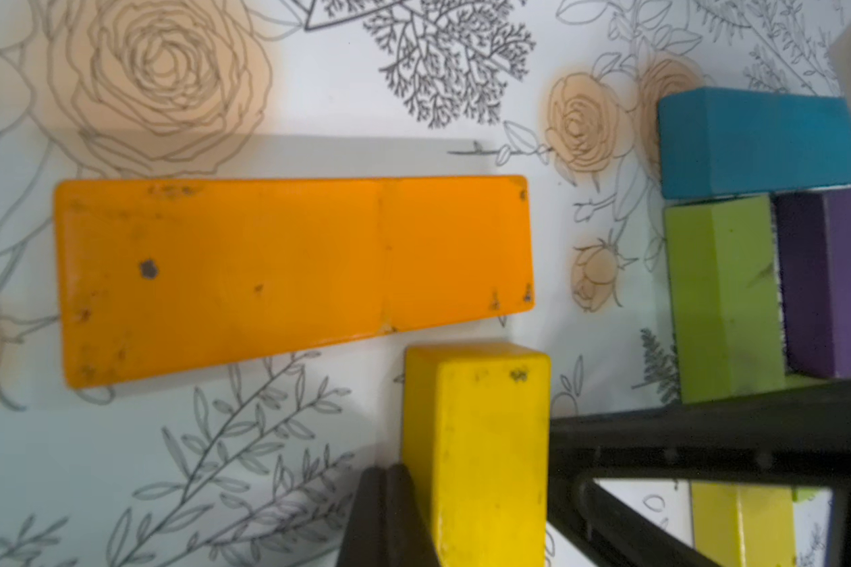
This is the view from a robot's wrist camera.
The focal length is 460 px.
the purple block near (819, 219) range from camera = 155 millimeters
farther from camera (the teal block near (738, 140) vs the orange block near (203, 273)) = The teal block
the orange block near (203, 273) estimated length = 86 millimeters
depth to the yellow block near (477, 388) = 89 millimeters
